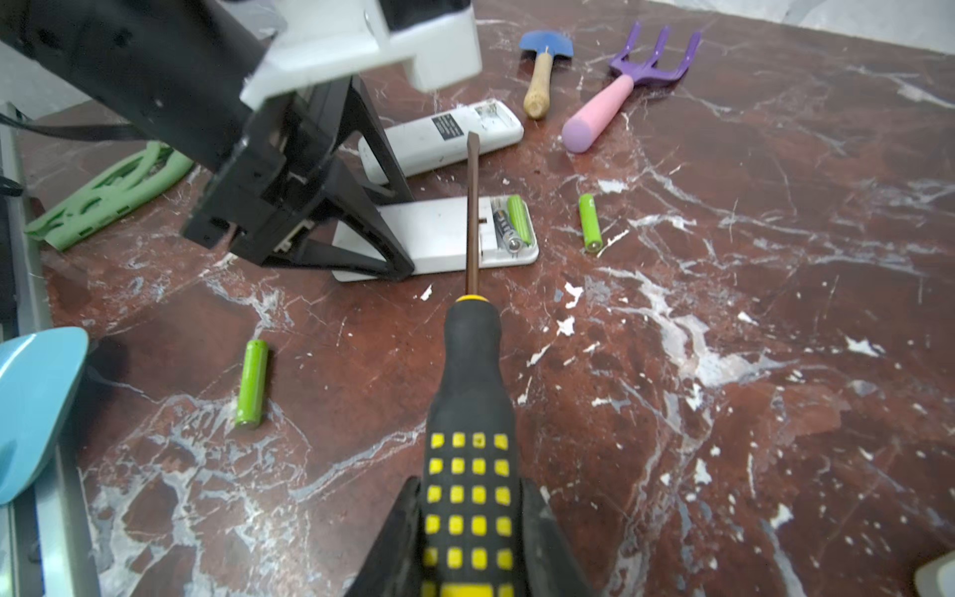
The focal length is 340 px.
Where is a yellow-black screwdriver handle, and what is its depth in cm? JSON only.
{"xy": [472, 560], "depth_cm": 6.2}
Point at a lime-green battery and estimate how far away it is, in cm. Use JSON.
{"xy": [256, 349], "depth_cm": 18.1}
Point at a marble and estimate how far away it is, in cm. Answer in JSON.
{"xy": [734, 405], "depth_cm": 15.6}
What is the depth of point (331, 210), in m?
0.147
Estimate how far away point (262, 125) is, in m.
0.122
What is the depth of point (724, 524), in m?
0.131
